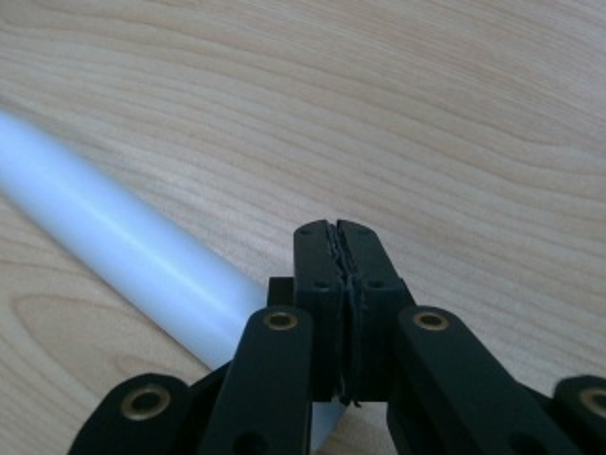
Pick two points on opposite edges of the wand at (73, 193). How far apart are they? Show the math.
Real size ≈ 2.6 cm
Endpoints: (45, 228), (96, 167)
Size in the image = √((96 − 45)² + (228 − 167)²) = 80 px
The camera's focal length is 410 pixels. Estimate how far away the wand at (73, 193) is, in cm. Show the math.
Distance = focal length × real size ÷ size in the image = 410 × 2.6 ÷ 80 = 13.3 cm
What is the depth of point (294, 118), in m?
0.15
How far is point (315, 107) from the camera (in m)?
0.15
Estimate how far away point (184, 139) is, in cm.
15.0
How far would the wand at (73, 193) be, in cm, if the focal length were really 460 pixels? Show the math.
Distance = focal length × real size ÷ size in the image = 460 × 2.6 ÷ 80 = 14.9 cm
